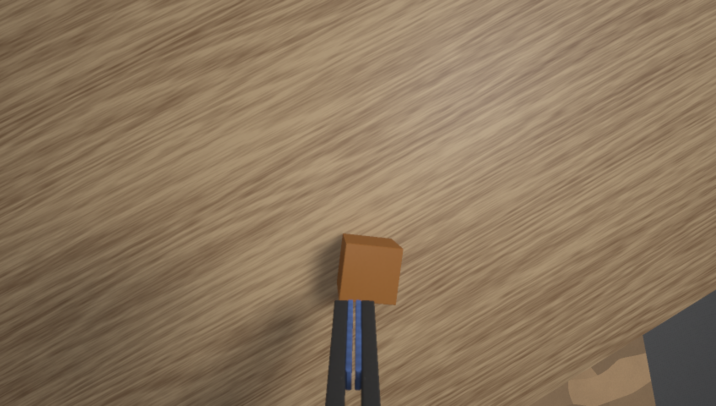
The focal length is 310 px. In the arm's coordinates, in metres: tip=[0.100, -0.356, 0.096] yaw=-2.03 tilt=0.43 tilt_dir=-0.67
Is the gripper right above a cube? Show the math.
Cube: at (369, 269)
Where the gripper would land: (349, 289)
Error right in the image ≈ 0.009 m
Error up in the image ≈ 0.009 m
Image right, in the arm's axes = (cos(yaw), sin(yaw)) = (cos(-2.03), sin(-2.03)) = (-0.443, -0.896)
Image up, in the arm's axes = (-sin(yaw), cos(yaw)) = (0.896, -0.443)
Move = error right × image right + error up × image up = 0.009 × (-0.443, -0.896) + 0.009 × (0.896, -0.443) = (0.004, -0.012) m
New position = tip + move = (0.100, -0.356) + (0.004, -0.012) = (0.104, -0.368) m
Distance to move = √(0.004² + (-0.012)²) = 0.013 m
Lined up (within 0.02 m)? 0.013 < 0.02, so yes
